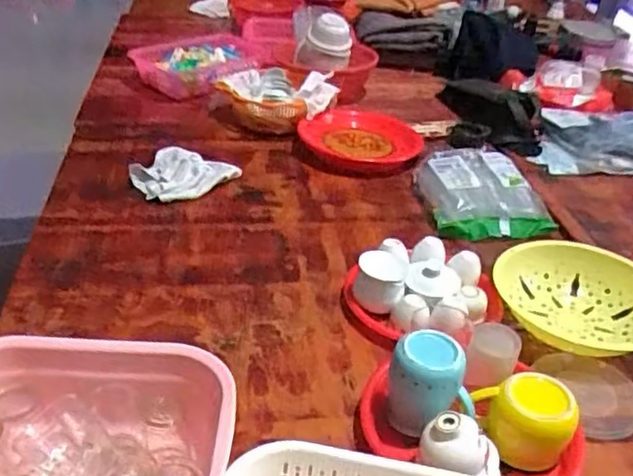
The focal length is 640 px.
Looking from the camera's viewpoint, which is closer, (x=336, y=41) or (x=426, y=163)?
(x=426, y=163)

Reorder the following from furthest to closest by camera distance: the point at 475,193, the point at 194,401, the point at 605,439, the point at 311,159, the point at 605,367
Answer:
1. the point at 311,159
2. the point at 475,193
3. the point at 605,367
4. the point at 605,439
5. the point at 194,401

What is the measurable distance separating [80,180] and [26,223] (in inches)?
13.25

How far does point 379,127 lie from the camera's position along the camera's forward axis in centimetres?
148.7

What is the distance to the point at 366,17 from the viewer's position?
1921 mm

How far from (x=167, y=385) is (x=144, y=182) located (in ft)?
1.93

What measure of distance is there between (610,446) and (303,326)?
1.386 ft

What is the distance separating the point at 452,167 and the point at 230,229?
44.7 cm

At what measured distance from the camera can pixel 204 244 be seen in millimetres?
1062

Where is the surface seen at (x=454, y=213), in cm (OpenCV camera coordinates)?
(24.5, -4.2, 114.3)

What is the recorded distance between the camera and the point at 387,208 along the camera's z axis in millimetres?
1214

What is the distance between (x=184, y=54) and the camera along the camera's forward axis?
165.1cm

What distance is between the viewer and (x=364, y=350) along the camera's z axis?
0.86m

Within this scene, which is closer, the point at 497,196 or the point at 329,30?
the point at 497,196

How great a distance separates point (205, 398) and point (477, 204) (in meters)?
0.66

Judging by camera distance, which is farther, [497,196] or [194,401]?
[497,196]

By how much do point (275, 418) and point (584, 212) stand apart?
2.659ft

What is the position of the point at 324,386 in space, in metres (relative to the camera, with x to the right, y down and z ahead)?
(0.011, 0.188, 0.790)

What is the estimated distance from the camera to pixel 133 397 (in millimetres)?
682

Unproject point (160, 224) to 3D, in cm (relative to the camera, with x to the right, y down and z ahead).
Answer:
(-26.8, -2.1, 111.0)

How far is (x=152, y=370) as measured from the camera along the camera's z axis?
2.233 ft

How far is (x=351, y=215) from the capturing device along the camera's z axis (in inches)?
45.77

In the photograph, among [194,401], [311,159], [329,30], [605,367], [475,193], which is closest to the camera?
[194,401]
